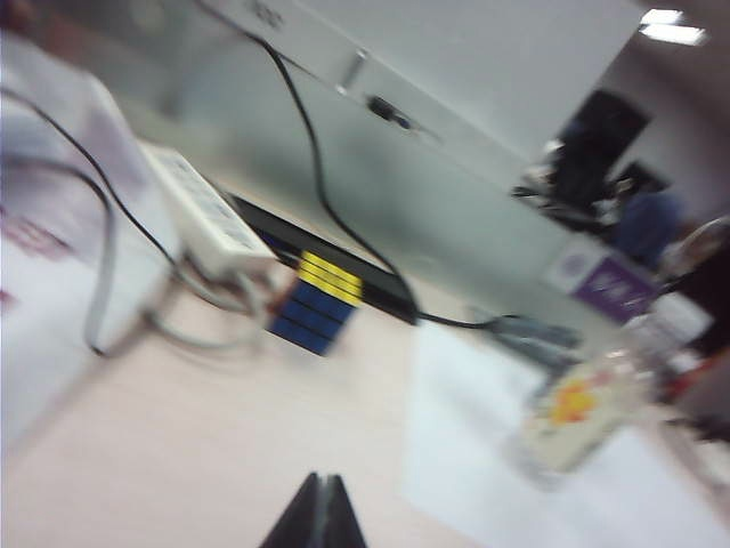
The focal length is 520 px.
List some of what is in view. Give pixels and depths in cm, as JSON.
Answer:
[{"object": "bottle", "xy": [582, 416], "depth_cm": 45.6}]

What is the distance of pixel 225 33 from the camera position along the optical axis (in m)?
0.577

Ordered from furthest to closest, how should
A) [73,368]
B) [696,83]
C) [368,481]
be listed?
1. [696,83]
2. [368,481]
3. [73,368]

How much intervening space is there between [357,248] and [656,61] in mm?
6255

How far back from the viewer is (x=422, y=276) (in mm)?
754

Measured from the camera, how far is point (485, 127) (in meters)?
0.794

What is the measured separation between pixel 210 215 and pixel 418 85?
0.446 meters

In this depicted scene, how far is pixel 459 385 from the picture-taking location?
0.552m

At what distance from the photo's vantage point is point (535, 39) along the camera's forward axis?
743 mm

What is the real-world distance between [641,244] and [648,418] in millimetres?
2930

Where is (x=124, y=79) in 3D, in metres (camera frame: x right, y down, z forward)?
(-0.284, -0.223, 0.591)

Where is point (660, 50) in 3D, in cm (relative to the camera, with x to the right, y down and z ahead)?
(309.1, -242.7, 561.4)

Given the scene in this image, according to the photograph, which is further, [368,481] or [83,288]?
[368,481]

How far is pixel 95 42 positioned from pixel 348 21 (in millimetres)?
349

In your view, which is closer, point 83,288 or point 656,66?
point 83,288

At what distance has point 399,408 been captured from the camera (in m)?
0.455

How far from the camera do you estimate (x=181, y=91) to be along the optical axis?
23.78 inches

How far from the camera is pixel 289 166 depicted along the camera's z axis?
660 mm
